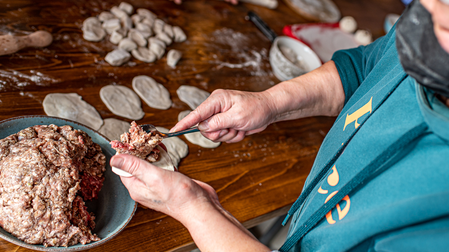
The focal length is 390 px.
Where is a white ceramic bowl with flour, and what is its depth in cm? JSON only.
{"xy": [291, 58], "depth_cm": 93.6}
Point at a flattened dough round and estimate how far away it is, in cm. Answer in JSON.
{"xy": [72, 109], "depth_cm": 63.6}
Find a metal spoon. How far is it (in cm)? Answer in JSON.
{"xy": [166, 135], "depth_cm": 57.2}
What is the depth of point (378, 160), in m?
0.431
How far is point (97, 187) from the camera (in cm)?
53.4
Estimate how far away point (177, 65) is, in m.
0.825
